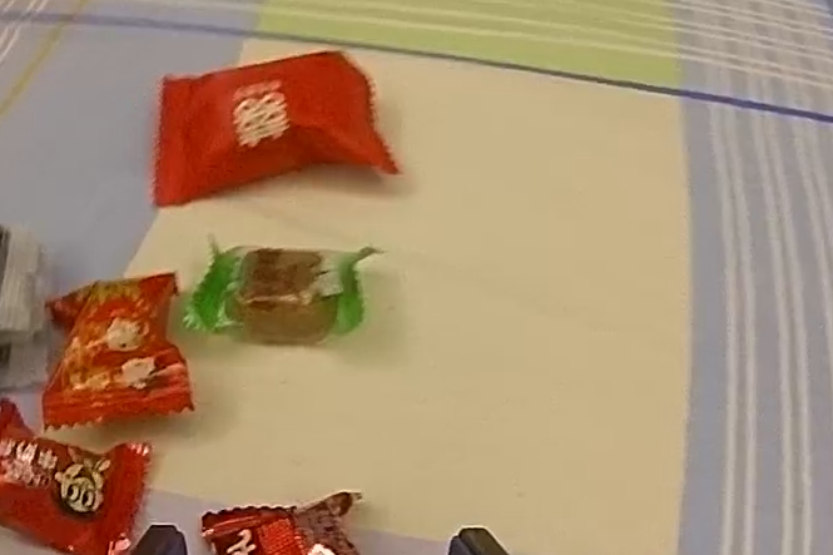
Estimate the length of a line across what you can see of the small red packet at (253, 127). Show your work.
Physical size ≈ 6.2 cm
Endpoints: (157, 141), (372, 110)
Apparent size = √((372 - 157)² + (141 - 110)²) = 217 px
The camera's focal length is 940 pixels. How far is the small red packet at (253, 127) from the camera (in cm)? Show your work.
Depth = focal length · physical size / apparent size = 940 · 6.2 / 217 = 26.9 cm
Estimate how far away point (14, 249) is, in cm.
22.7
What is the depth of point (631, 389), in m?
0.214
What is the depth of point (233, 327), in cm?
22.1
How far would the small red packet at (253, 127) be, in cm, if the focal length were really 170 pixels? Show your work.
Depth = focal length · physical size / apparent size = 170 · 6.2 / 217 = 4.9 cm
